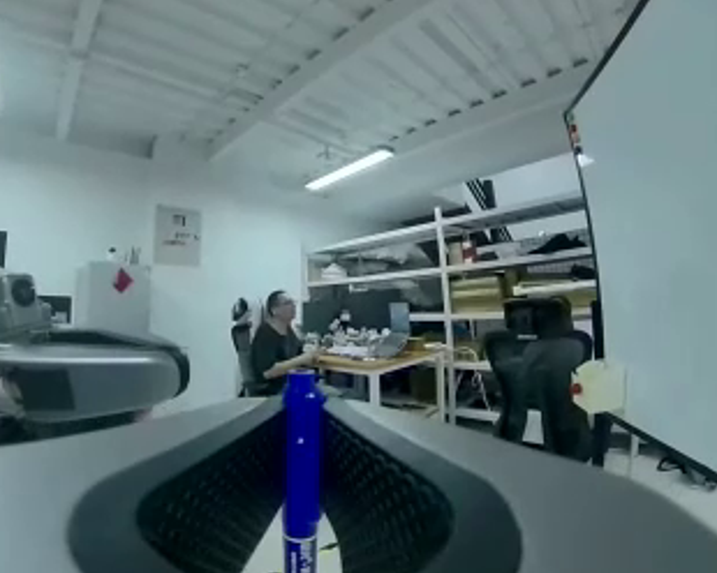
Judge whether the surface at x=204, y=61 lies more than 1 meter away from the camera.

Yes.

Depth to the surface at x=500, y=192, please. I need it in m.

5.23 meters.

How far does the surface at x=306, y=299 lie from the point of view of this shot? I need it in m.

4.08 meters.

Who is nearer to the camera, the surface at x=456, y=220 or the surface at x=93, y=292?

The surface at x=93, y=292.

